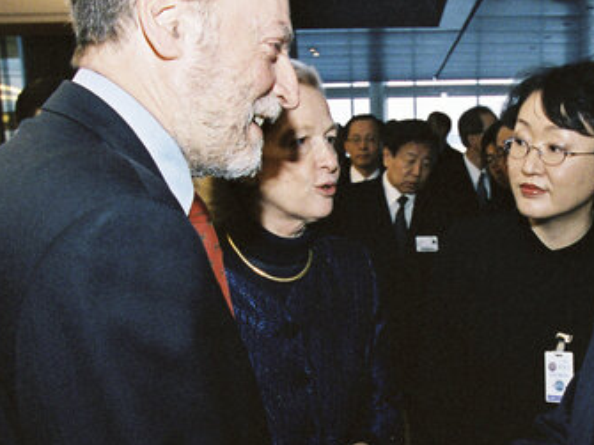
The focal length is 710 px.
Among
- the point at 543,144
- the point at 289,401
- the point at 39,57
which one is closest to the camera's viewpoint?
the point at 289,401

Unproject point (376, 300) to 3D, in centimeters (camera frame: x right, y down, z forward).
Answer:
(22, 21, 189)

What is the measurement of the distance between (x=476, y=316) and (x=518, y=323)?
0.45 ft

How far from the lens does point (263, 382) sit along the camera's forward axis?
160 cm

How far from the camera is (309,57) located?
12.9 meters

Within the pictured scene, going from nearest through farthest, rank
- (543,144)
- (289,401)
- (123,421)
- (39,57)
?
(123,421), (289,401), (543,144), (39,57)

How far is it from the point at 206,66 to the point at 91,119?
0.19 m

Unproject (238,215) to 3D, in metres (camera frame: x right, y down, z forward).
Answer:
(-0.14, -0.01, 1.82)

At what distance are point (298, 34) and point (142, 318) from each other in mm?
9732

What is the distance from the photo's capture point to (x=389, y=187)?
5391 millimetres

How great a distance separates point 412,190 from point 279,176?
3609 mm

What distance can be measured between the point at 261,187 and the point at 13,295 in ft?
3.31

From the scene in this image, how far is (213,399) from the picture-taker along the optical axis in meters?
0.79

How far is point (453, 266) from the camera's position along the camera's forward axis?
214 cm

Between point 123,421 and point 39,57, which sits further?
point 39,57

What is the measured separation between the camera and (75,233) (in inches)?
30.8

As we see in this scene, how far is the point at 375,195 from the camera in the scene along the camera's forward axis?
5202 mm

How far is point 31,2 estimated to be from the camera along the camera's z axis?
6.39m

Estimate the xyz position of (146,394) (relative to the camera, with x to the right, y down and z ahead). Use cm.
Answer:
(-15, 18, 75)

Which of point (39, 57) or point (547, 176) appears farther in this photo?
point (39, 57)

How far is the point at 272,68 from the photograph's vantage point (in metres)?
1.15

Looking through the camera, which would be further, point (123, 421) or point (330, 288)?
point (330, 288)

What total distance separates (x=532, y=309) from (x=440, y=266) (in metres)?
0.35
